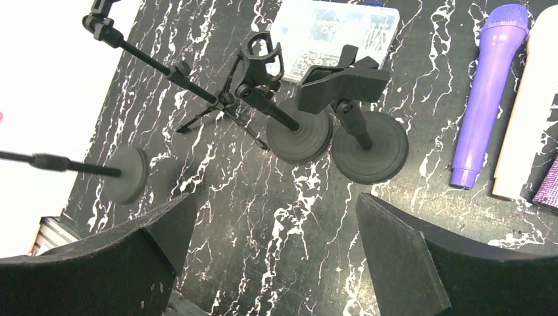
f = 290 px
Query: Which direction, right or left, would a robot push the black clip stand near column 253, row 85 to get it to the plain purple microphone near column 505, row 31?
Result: right
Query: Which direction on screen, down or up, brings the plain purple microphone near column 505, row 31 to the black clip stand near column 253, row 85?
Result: down
